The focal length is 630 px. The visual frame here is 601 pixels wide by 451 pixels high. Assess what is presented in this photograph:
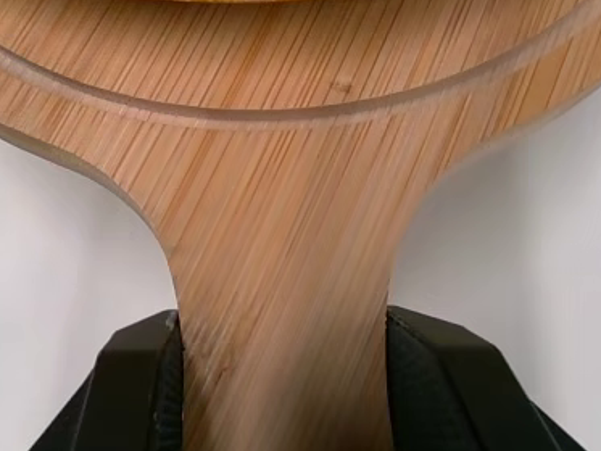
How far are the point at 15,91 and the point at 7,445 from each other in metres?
0.085

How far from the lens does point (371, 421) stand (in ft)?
0.285

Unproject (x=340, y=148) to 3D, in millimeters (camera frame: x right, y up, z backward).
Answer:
(6, 12, -103)

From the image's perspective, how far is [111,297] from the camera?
15.8cm

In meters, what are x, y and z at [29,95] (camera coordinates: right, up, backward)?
(-0.045, 0.022, -0.103)

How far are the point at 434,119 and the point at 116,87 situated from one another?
52mm

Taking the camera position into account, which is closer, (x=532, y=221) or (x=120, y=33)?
(x=120, y=33)

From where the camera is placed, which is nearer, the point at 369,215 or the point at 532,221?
the point at 369,215

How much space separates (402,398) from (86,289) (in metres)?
0.102

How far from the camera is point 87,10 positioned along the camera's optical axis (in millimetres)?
108

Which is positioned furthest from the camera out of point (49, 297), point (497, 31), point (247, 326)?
point (49, 297)

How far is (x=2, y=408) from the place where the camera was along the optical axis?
14.4cm

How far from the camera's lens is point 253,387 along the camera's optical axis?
0.286ft

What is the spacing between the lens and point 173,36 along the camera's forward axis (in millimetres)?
107

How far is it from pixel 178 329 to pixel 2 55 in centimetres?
5.8

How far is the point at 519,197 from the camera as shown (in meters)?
0.173

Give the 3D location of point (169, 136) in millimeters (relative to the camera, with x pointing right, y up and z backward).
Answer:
(-21, 14, -101)

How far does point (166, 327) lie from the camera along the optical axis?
0.084 metres

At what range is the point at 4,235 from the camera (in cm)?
16.6

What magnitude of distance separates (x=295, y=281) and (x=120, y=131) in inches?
1.48

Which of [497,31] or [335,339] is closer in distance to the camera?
[335,339]

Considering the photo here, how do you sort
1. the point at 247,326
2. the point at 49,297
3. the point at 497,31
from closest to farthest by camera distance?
the point at 247,326 → the point at 497,31 → the point at 49,297
